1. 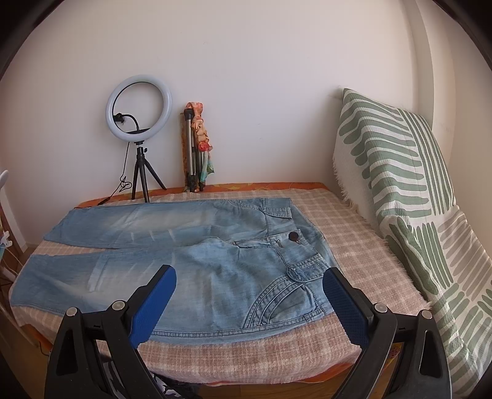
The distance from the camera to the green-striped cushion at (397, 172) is 45.8 centimeters.
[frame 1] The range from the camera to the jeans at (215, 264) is 36.6 centimeters.
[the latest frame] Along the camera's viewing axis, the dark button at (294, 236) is 42.9 centimeters out.
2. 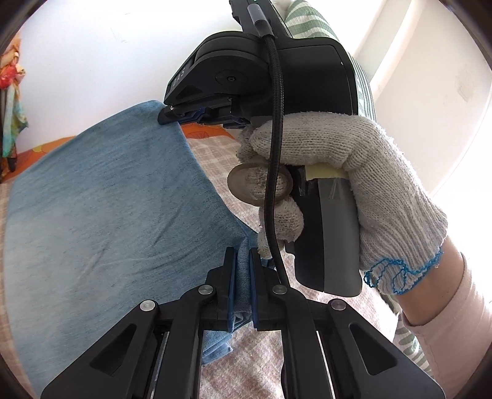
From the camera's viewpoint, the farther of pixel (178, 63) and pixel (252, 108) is pixel (178, 63).
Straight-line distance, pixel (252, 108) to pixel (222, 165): 25.9 centimeters.
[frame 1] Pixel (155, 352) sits 20.9 centimeters from the camera.
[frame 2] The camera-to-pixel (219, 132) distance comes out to 44.5 centimeters.
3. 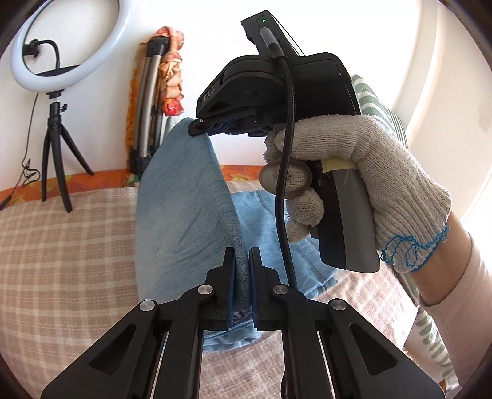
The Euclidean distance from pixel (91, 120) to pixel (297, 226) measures 46.7 centimeters.
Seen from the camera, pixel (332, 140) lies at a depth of 9.0 centimeters.
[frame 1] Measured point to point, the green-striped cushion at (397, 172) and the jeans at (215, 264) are 59.3 centimeters apart.
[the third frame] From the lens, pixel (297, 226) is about 12.5 centimeters away.
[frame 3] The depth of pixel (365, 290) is 33.6 centimeters.
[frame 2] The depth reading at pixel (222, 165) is 34.1 centimeters.
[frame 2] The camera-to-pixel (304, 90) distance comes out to 6.7 centimeters.
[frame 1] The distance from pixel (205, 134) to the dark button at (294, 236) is 44.2 centimeters.
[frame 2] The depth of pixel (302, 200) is 9.2 centimeters.
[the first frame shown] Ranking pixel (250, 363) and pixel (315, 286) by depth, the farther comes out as pixel (315, 286).
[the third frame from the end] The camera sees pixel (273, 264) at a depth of 36.9 centimeters.
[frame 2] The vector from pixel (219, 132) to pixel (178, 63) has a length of 20.2 centimeters.
